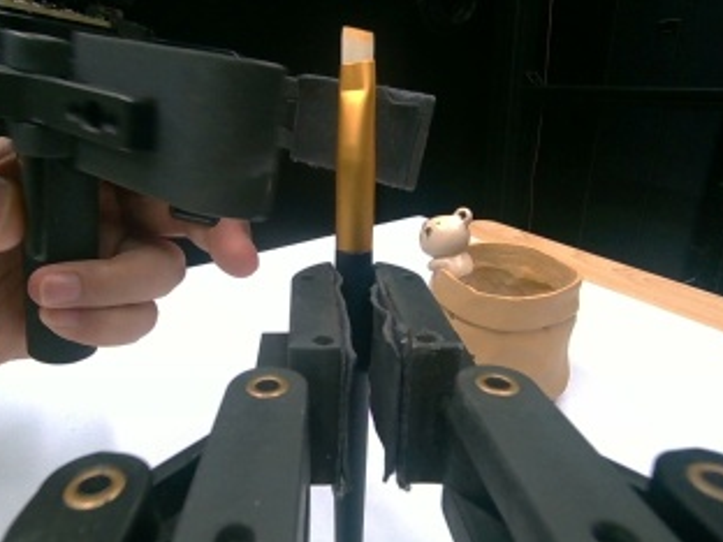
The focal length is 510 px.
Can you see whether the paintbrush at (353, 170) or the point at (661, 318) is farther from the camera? The point at (661, 318).
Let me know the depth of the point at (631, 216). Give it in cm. 144.8 centimetres.
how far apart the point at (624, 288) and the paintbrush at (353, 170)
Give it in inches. 17.8 inches.
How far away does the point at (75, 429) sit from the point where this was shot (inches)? 10.7 inches.
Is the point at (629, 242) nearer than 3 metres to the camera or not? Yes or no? Yes.
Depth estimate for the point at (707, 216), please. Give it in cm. 137.0 centimetres.
